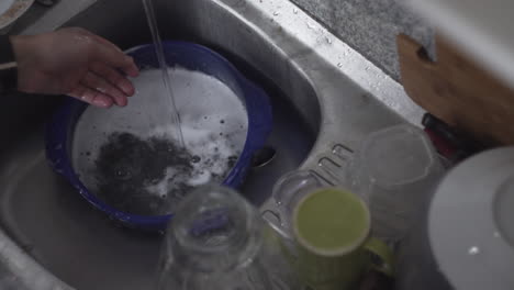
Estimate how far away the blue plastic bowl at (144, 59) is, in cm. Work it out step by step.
Edge pixels: (91, 204), (232, 63)
Real size ~ 28.8 cm
Size in the image = sqrt((232 - 91)**2 + (204 - 63)**2) = 199 px
Focal length ~ 560 px
Distance = focal length * real size / size in the image = 560 * 28.8 / 199 = 81.0 cm
